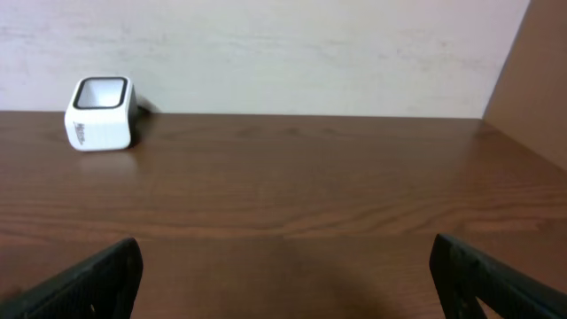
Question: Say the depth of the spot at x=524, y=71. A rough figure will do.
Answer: Around 22 inches

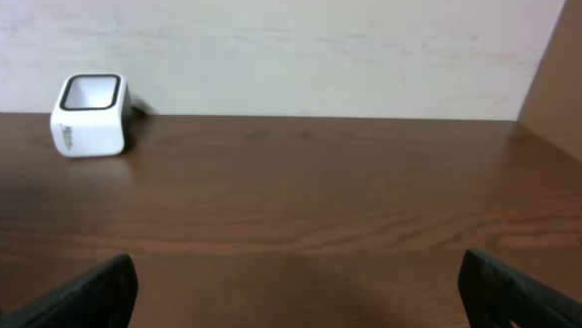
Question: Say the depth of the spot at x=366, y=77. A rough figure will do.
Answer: Around 23 inches

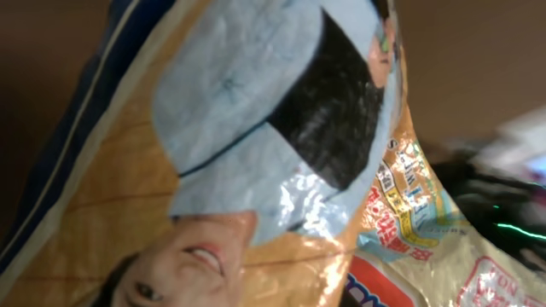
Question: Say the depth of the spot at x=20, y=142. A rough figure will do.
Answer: Around 11 inches

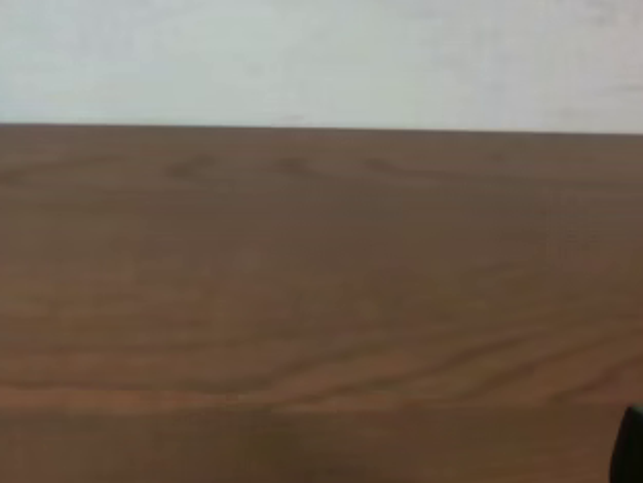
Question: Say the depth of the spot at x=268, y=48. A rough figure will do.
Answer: Around 22 inches

